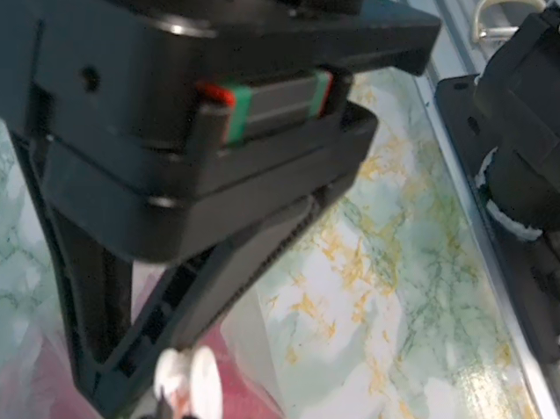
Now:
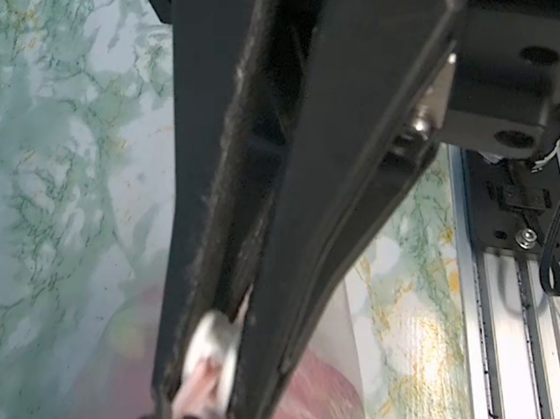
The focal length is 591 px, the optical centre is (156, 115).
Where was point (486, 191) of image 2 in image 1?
[534, 282]
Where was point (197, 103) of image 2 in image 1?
moved
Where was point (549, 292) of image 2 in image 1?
out of view
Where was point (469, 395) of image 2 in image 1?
out of view
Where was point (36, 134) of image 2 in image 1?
out of view
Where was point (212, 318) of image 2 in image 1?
moved
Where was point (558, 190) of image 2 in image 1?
out of view
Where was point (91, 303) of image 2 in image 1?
out of view
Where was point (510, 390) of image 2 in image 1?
out of view
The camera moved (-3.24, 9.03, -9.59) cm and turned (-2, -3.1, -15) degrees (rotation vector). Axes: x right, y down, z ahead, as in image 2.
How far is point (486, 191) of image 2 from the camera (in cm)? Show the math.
In image 1: (534, 282)
Lens distortion: small, but non-square pixels can throw off triangulation
Depth by eye ≈ 45.8 cm
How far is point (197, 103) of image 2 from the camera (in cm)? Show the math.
In image 1: it moved, so can't triangulate
Depth by eye ≈ 11.2 cm
